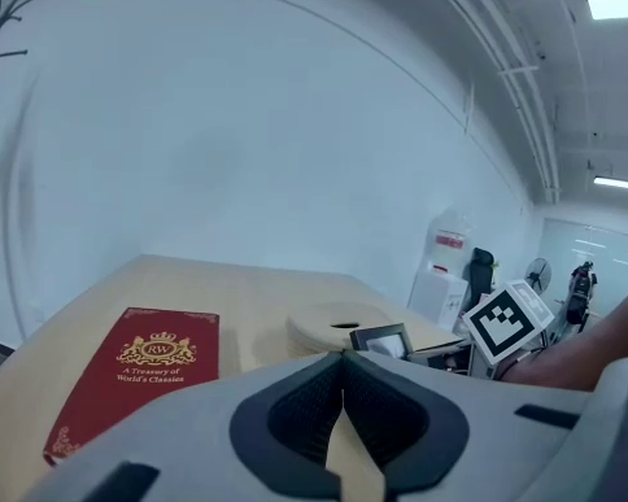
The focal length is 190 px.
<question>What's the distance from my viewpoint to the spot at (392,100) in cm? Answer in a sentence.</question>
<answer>The spot at (392,100) lies at roughly 94.1 centimetres from the camera.</answer>
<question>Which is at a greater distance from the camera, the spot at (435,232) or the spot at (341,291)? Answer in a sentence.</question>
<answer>In terms of distance to the camera, between the spot at (435,232) and the spot at (341,291) the larger belongs to the spot at (435,232).</answer>
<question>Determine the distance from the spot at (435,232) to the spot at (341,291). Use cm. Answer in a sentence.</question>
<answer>The segment joining the spot at (435,232) and the spot at (341,291) has a length of 94.4 centimetres.</answer>
